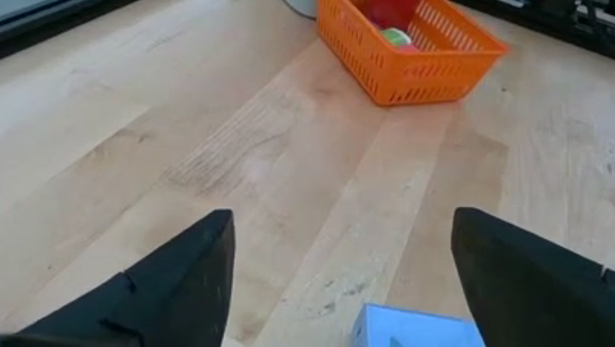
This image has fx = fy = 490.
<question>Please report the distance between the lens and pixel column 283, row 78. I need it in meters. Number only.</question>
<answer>0.392</answer>
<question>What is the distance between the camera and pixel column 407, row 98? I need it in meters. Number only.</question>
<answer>0.389</answer>
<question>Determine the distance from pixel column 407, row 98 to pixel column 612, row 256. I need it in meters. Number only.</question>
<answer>0.175</answer>
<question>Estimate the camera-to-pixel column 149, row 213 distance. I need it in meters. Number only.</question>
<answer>0.263</answer>
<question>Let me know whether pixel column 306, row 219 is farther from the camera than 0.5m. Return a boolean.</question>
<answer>false</answer>
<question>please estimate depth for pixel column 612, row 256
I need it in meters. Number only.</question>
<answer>0.316</answer>
